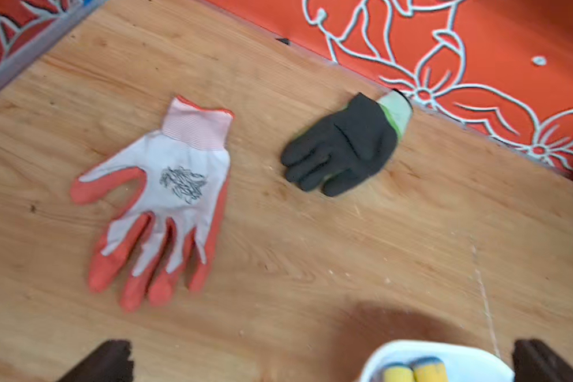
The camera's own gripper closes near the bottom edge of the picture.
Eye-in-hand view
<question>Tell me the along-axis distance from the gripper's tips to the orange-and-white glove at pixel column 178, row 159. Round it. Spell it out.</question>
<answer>twenty-six centimetres</answer>
